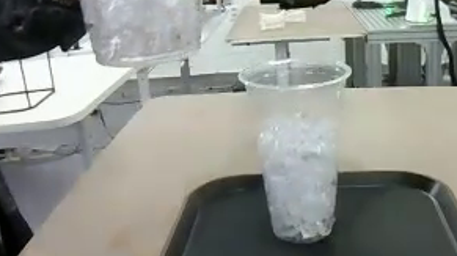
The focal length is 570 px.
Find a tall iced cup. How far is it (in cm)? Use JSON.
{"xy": [297, 93], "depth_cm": 42.4}
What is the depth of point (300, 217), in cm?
48.1
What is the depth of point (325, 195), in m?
0.479
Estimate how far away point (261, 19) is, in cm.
249.5
